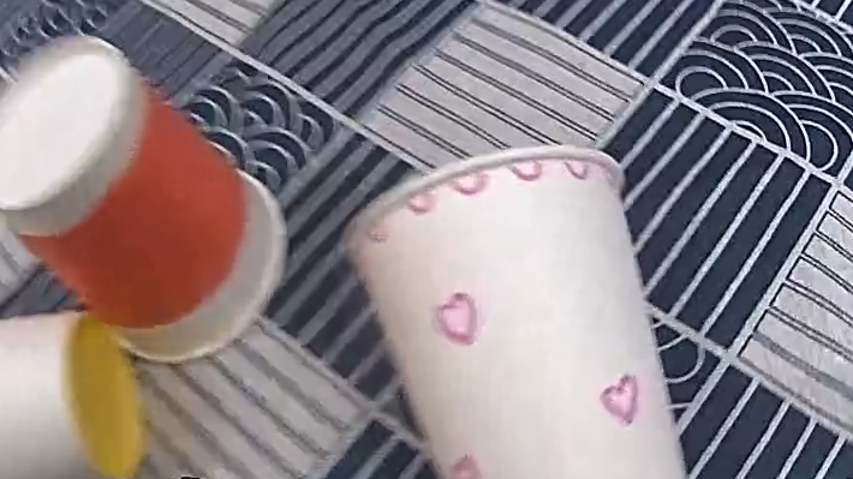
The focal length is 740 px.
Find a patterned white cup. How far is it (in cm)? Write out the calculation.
Pixel: (501, 267)
Opposite edges: (410, 399), (650, 325)
Apparent size = sqrt((650 - 410)^2 + (399 - 325)^2) = 251 px
True size: about 5.6 cm
Distance = focal length * true size / apparent size = 740 * 5.6 / 251 = 16.5 cm
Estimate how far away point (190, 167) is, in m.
0.186
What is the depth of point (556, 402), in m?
0.151
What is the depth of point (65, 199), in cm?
15.1
